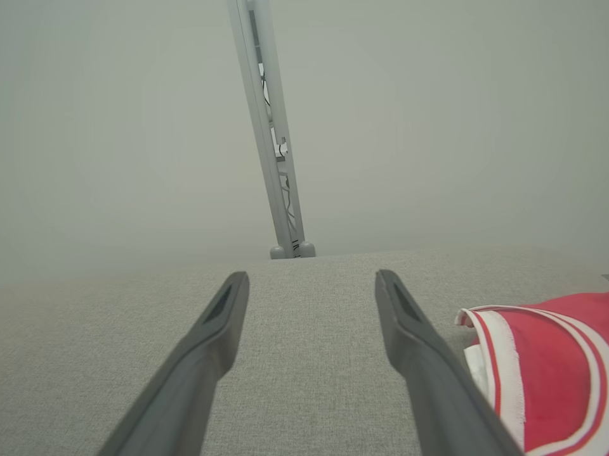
So how much further back is the point at <327, 333> than the point at <228, 293>, then in mm? ~209 mm
So how much further back is the point at <561, 202> than the point at <281, 362>, then in mm? ~400 mm
Find the depth of the point at <472, 141>. Report lengths in mm. ~637 mm
